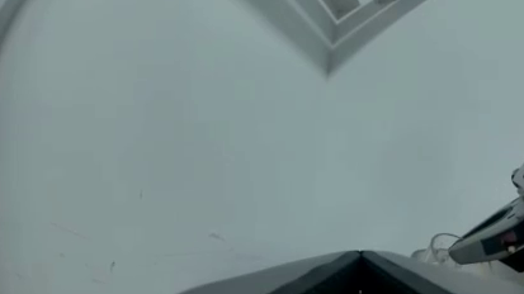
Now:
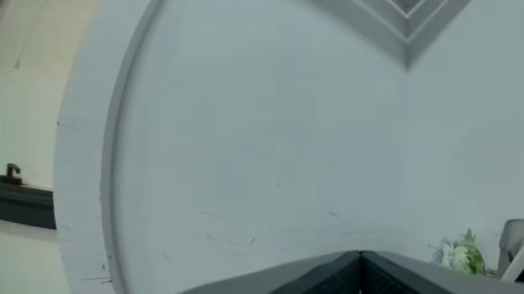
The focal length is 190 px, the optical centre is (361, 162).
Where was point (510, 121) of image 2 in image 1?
[426, 139]
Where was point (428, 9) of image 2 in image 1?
[359, 18]
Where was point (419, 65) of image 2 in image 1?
[341, 75]
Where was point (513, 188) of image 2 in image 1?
[426, 209]
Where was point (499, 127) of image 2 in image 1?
[414, 145]
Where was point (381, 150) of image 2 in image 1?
[284, 162]
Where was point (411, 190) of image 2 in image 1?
[320, 208]
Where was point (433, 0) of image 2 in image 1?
[367, 10]
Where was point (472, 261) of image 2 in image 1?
hidden
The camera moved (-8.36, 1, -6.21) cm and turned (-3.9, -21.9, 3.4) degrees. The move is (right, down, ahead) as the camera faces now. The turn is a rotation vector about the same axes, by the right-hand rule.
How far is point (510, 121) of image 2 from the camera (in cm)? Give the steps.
In image 1: (426, 139)
Lens distortion: too large to triangulate
Depth ≈ 52.9 cm
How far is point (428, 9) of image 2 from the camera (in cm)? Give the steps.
In image 1: (359, 18)
Lens distortion: too large to triangulate
Depth ≈ 74.0 cm
